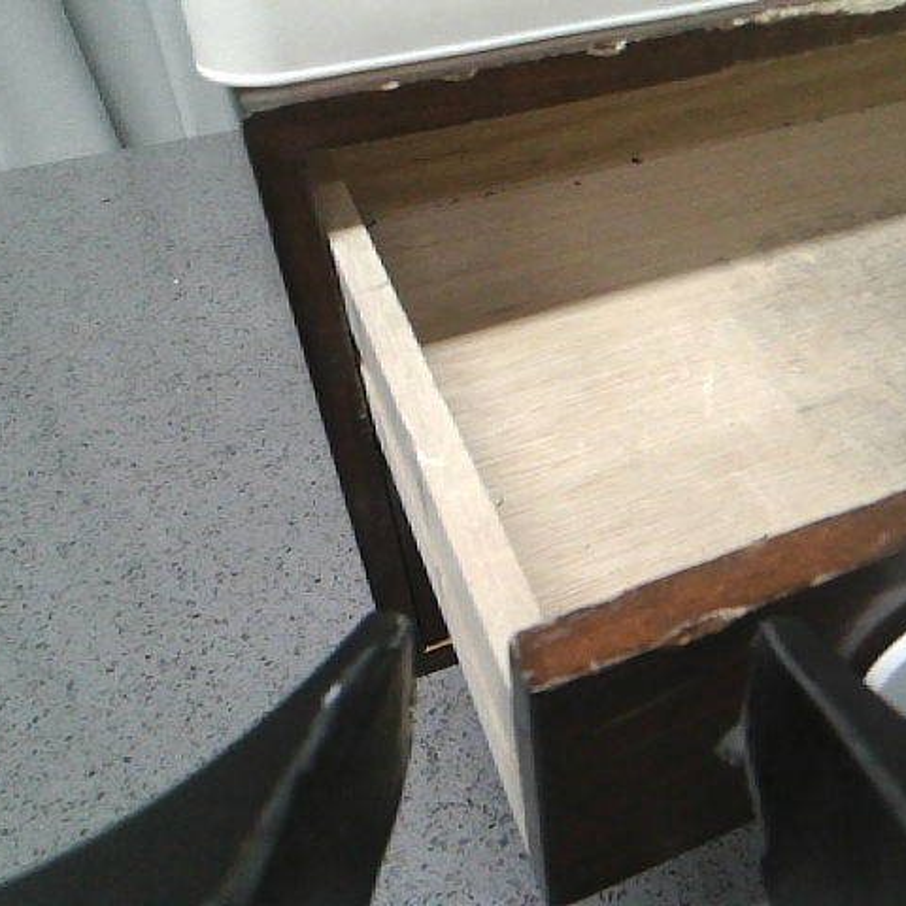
the drawer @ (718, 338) z-depth: 27.1cm.
the drawer left/right of gripper: Right.
